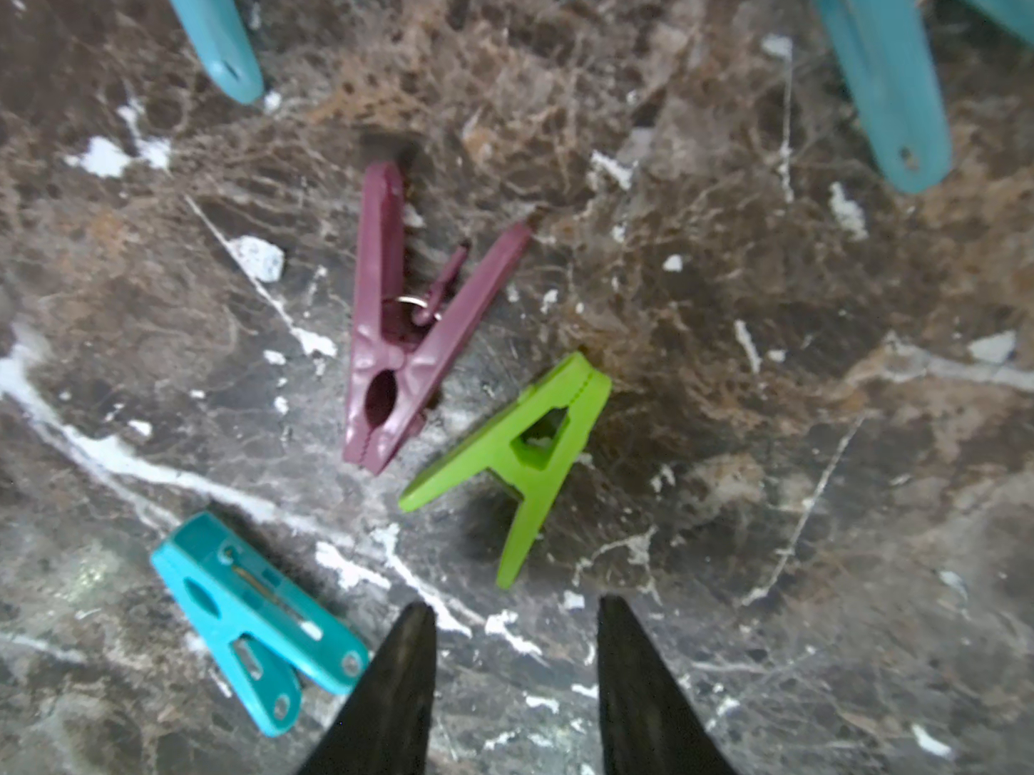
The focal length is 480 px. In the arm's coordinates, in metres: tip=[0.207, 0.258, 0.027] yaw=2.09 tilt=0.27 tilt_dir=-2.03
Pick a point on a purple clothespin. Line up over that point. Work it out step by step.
Purple clothespin: pixel (410, 342)
Spot straight below the gripper: (527, 568)
Offset right in the image ≈ -0.022 m
Offset up in the image ≈ 0.052 m
Image right, in the arm's axes = (cos(yaw), sin(yaw)) = (cos(2.09), sin(2.09)) = (-0.496, 0.868)
Image up, in the arm's axes = (-sin(yaw), cos(yaw)) = (-0.868, -0.496)
Move = offset right × image right + offset up × image up = -0.022 × (-0.496, 0.868) + 0.052 × (-0.868, -0.496) = (-0.034, -0.045) m
Goal = tip + move = (0.207, 0.258) + (-0.034, -0.045) = (0.173, 0.213) m
Distance to move = √((-0.034)² + (-0.045)²) = 0.056 m
Lined up already (within 0.02 m)? 0.056 ≥ 0.02, so no
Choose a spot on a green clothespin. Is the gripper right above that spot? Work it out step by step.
Green clothespin: pixel (528, 454)
Spot straight below the gripper: (527, 568)
Offset right in the image ≈ 0.000 m
Offset up in the image ≈ 0.031 m
Image right, in the arm's axes = (cos(yaw), sin(yaw)) = (cos(2.09), sin(2.09)) = (-0.496, 0.868)
Image up, in the arm's axes = (-sin(yaw), cos(yaw)) = (-0.868, -0.496)
Move = offset right × image right + offset up × image up = 0.000 × (-0.496, 0.868) + 0.031 × (-0.868, -0.496) = (-0.027, -0.015) m
Goal = tip + move = (0.207, 0.258) + (-0.027, -0.015) = (0.180, 0.243) m
Distance to move = √((-0.027)² + (-0.015)²) = 0.031 m
Lined up (within 0.02 m)? 0.031 ≥ 0.02, so no
